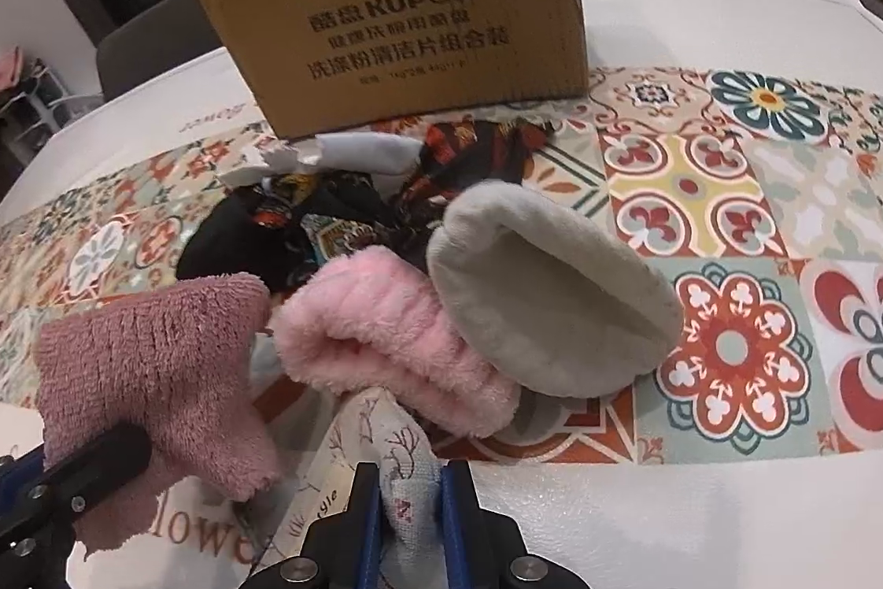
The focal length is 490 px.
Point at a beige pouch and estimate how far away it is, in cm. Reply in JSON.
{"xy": [396, 461], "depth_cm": 11.8}
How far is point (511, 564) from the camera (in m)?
0.076
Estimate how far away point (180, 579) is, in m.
0.187
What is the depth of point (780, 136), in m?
0.216
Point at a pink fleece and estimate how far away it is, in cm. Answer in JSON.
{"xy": [396, 342], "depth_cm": 15.2}
